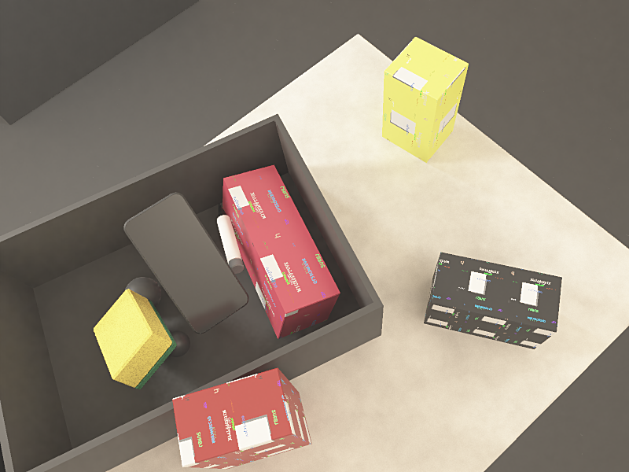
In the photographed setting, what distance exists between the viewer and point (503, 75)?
179.5cm

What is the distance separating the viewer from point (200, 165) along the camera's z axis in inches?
24.79

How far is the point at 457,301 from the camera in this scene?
21.66 inches

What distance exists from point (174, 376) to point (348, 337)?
218mm

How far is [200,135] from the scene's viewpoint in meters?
1.81

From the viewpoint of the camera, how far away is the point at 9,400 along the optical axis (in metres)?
0.53

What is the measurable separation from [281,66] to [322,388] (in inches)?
59.68

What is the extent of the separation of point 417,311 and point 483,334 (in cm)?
7.9

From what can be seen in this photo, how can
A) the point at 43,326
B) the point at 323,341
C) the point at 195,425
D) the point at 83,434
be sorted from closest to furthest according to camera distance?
the point at 195,425
the point at 323,341
the point at 83,434
the point at 43,326

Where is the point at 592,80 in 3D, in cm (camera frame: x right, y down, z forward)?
(91.2, -51.0, 175.2)

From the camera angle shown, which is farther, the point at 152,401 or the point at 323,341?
the point at 152,401

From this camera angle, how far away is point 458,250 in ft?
2.17

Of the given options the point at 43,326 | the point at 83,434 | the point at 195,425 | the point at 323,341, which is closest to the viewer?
the point at 195,425

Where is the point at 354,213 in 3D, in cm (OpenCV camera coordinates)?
(5.2, -2.9, 69.4)

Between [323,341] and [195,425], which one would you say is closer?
[195,425]

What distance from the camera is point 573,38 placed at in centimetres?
182.9

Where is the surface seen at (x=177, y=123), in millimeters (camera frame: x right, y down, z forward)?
(-474, -387, 1844)

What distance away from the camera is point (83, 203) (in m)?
0.60

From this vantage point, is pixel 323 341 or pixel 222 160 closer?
pixel 323 341

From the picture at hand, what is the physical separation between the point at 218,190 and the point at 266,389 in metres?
0.31

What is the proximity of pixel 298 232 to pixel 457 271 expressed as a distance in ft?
0.59

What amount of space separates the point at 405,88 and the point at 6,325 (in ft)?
1.71

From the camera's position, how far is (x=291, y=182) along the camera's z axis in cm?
71.9
